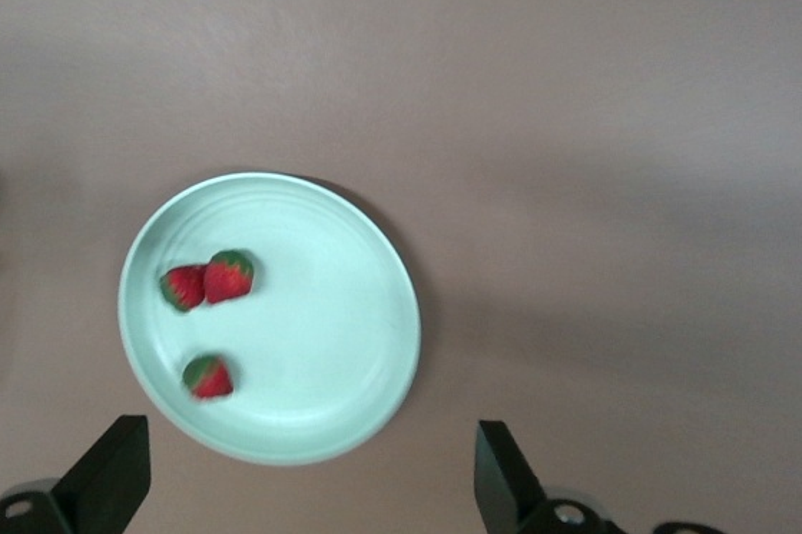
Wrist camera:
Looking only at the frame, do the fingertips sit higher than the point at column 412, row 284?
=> No
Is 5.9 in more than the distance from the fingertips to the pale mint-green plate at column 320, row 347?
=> No
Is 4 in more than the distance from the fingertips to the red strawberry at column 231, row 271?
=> No
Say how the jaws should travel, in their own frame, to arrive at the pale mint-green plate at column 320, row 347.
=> 0.4 in to the left, then 1.0 in down, then 8.1 in forward
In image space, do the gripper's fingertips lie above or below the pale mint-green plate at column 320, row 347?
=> Below
